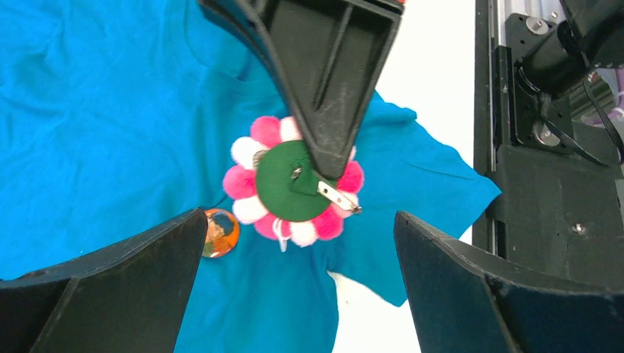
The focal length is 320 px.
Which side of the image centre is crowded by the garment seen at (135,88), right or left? Left.
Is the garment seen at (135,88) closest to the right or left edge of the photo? Left.
